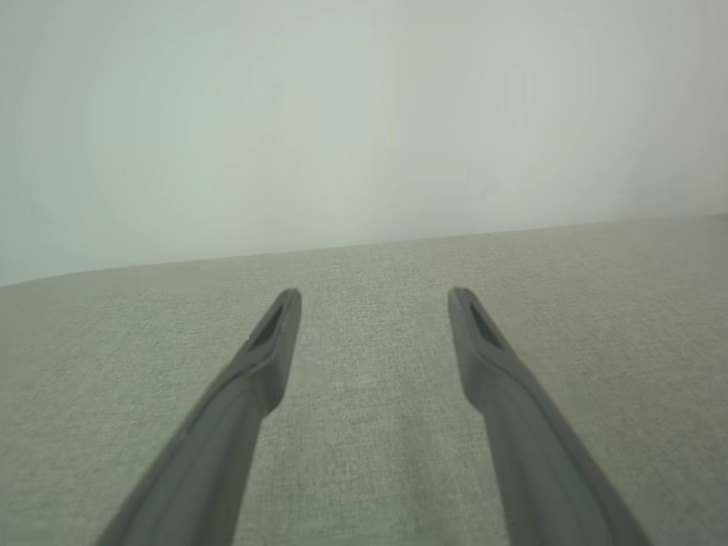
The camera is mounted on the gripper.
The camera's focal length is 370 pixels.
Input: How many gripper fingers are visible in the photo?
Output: Two
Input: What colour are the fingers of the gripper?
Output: The fingers of the gripper are grey.
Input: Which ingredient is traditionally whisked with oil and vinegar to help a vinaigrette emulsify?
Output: Mustard
Input: Find the depth of the spot at (713,232). No need to be exact. Tell me briefly.
Output: Depth: 36 cm.
Input: So how far away from us is the spot at (290,519) in this picture? No need to be exact. Tell me briefly.
Output: Estimated at 14 cm.
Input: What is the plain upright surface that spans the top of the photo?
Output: A wall
Input: distance camera the spot at (183,374)
No need to be exact. Tell me briefly.
Output: That's 22 cm.
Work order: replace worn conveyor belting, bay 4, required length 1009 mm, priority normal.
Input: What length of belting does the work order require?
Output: 1009 mm
